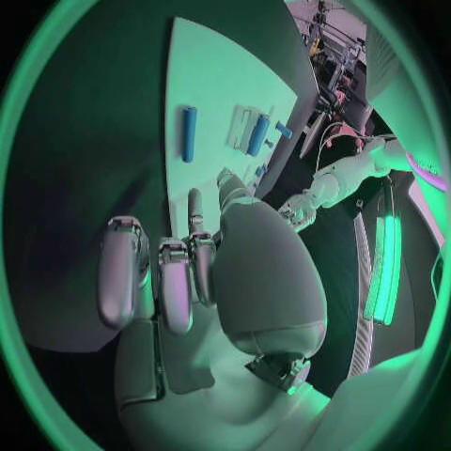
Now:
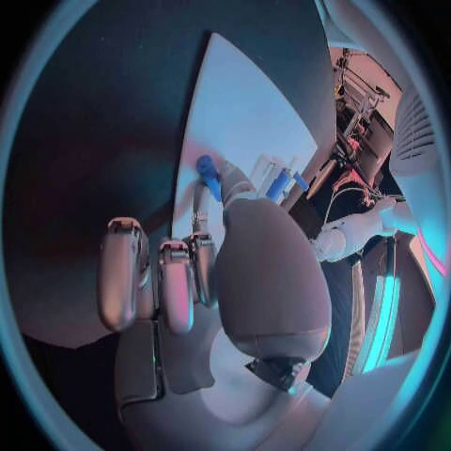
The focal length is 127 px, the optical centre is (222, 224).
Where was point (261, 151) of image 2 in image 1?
[236, 102]
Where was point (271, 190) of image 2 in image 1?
[252, 137]
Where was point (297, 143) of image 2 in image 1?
[272, 92]
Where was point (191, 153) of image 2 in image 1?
[173, 110]
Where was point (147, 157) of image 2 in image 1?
[139, 119]
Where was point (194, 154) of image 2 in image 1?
[176, 111]
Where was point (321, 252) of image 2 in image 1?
[315, 197]
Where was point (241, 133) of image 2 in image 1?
[214, 88]
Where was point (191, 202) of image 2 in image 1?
[180, 156]
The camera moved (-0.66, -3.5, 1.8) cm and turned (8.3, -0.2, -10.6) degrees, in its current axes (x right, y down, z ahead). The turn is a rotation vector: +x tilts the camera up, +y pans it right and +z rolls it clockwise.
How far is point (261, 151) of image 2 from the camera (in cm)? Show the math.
Match in image 1: (236, 102)
Lens distortion: too large to triangulate
Estimated depth: about 14.5 cm
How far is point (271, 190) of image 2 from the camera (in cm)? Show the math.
Match in image 1: (252, 137)
Lens distortion: too large to triangulate
Estimated depth: about 19.4 cm
